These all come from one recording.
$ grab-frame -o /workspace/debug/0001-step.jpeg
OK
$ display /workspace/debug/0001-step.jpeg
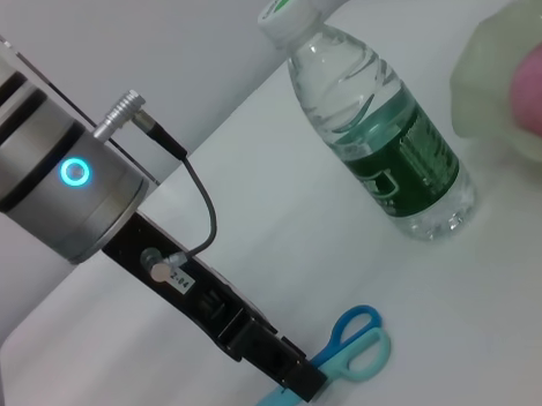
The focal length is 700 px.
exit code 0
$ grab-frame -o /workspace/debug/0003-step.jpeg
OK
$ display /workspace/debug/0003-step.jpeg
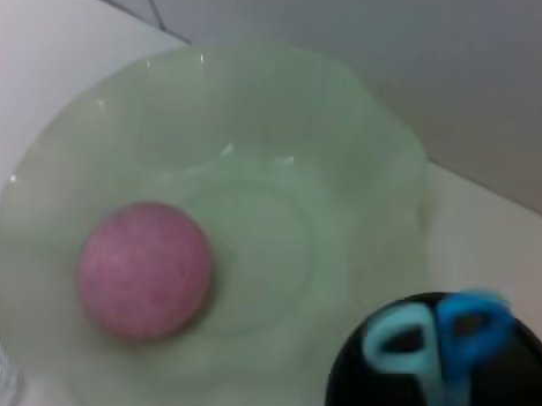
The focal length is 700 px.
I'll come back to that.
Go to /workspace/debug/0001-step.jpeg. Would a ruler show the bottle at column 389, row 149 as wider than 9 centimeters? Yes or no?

No

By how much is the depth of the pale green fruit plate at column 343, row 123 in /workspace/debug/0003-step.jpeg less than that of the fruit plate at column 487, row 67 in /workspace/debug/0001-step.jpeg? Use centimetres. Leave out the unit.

9.7

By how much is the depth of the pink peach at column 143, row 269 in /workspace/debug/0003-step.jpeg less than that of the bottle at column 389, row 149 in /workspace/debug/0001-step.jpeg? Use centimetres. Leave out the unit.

8.1

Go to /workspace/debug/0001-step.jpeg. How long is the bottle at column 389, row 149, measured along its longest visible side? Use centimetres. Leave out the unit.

18.0

